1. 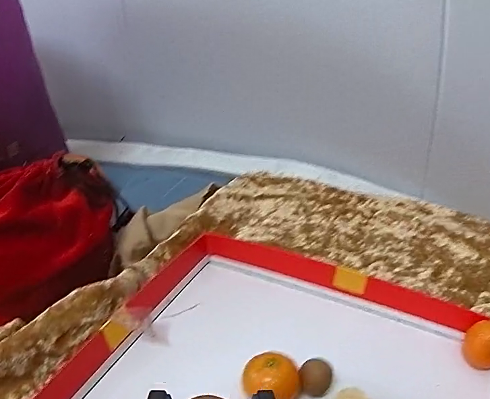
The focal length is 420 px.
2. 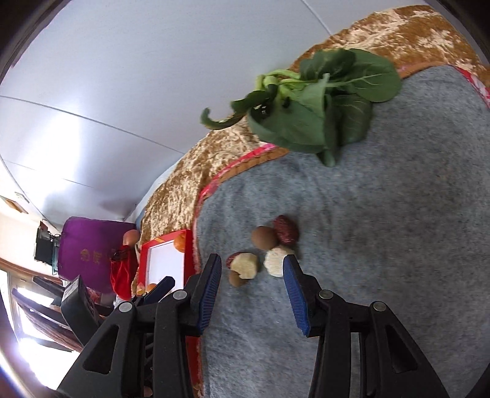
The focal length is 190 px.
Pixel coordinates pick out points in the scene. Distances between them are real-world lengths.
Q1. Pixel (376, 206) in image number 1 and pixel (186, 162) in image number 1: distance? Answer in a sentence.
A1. A string stretched from pixel (376, 206) in image number 1 to pixel (186, 162) in image number 1 would measure 233 millimetres.

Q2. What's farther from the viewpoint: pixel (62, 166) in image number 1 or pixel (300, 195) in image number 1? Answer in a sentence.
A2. Of pixel (62, 166) in image number 1 and pixel (300, 195) in image number 1, the one sitting further away is pixel (300, 195) in image number 1.

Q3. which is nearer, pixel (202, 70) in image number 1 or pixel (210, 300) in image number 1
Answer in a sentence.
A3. Checking pixel (202, 70) in image number 1 against pixel (210, 300) in image number 1, the one with less depth is pixel (210, 300) in image number 1.

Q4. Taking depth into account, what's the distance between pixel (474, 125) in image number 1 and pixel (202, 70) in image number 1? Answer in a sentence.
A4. The distance of pixel (474, 125) in image number 1 from pixel (202, 70) in image number 1 is about 321 millimetres.

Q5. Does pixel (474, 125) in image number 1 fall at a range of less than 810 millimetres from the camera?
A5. Yes

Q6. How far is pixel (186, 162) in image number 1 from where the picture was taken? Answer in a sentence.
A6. The distance between the lens and pixel (186, 162) in image number 1 is 511 millimetres.

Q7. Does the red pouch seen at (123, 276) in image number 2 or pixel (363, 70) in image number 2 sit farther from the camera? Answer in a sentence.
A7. In terms of distance to the camera, between the red pouch seen at (123, 276) in image number 2 and pixel (363, 70) in image number 2 the larger belongs to the red pouch seen at (123, 276) in image number 2.

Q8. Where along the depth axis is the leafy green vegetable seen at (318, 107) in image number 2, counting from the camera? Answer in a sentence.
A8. From where the picture was taken, the leafy green vegetable seen at (318, 107) in image number 2 is about 112 millimetres away.

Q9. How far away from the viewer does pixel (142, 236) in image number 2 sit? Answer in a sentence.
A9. The camera is separated from pixel (142, 236) in image number 2 by 462 millimetres.

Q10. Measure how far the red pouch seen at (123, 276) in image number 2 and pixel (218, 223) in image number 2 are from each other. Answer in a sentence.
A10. The distance from the red pouch seen at (123, 276) in image number 2 to pixel (218, 223) in image number 2 is 414 millimetres.

